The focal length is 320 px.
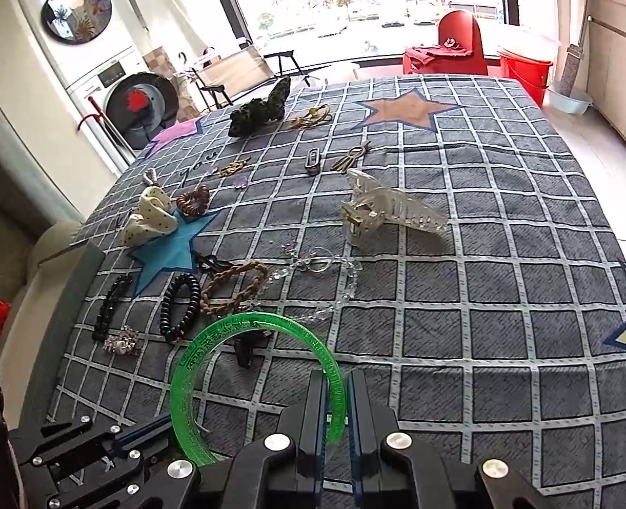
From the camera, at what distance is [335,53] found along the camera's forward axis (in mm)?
1838

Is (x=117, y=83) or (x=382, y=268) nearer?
(x=382, y=268)

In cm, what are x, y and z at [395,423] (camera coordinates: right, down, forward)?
(2.4, 4.9, 8.2)

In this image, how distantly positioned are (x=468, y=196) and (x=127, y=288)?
1.161 ft

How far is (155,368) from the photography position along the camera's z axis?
0.224 meters

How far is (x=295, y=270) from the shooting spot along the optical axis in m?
0.245

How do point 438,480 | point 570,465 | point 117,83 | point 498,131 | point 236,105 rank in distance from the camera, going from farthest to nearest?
point 117,83 > point 236,105 > point 498,131 > point 570,465 > point 438,480

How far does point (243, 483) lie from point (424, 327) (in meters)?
0.155

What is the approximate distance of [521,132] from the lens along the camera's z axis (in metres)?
0.298

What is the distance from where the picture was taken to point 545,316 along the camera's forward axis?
162mm

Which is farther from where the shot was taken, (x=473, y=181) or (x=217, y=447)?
(x=473, y=181)

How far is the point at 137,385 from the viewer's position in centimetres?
21.9

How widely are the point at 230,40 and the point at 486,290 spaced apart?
229.3 cm

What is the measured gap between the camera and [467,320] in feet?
0.583

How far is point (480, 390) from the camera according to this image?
0.484 feet

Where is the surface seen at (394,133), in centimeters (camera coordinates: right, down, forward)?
(9.2, -14.5, 34.5)

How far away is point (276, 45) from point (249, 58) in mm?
337
